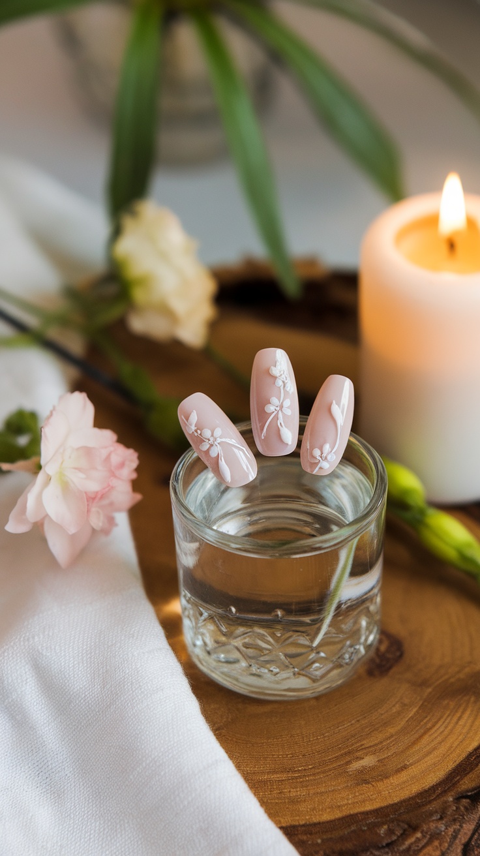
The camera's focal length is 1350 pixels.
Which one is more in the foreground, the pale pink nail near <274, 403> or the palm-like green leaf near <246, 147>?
the pale pink nail

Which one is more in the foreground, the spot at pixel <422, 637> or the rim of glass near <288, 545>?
the rim of glass near <288, 545>

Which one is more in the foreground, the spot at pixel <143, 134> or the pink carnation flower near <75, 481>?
the pink carnation flower near <75, 481>

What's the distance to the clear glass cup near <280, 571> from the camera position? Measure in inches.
12.9in

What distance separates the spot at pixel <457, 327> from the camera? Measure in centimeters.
38.4cm

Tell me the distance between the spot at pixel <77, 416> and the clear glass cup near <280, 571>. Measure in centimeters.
6.7cm

